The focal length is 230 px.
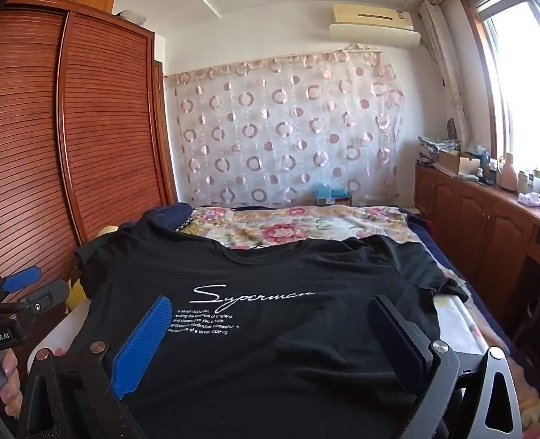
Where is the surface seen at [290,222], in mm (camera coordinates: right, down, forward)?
(112, 19, 1302)

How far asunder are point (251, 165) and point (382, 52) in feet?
5.62

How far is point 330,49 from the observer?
1.71 metres

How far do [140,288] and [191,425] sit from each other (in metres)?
0.25

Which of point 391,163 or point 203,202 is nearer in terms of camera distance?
point 391,163

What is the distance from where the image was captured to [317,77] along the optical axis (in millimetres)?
1818

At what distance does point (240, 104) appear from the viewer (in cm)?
201.0

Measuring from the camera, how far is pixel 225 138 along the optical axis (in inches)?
84.13

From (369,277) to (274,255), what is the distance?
165mm

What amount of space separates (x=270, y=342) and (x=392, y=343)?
169mm

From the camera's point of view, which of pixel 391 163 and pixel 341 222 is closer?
pixel 341 222

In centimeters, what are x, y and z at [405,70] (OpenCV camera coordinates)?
(125.4, -141.0, 160.8)

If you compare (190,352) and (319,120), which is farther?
(319,120)

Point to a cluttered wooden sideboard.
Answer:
(498, 216)

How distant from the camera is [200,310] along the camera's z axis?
277 millimetres

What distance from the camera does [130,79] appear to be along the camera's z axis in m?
1.01

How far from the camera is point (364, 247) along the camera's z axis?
0.39 m

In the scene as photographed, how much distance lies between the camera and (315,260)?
0.37 metres

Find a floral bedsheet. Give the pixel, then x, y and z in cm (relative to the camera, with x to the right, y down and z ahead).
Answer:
(301,223), at (17.1, 2.2, 127.4)
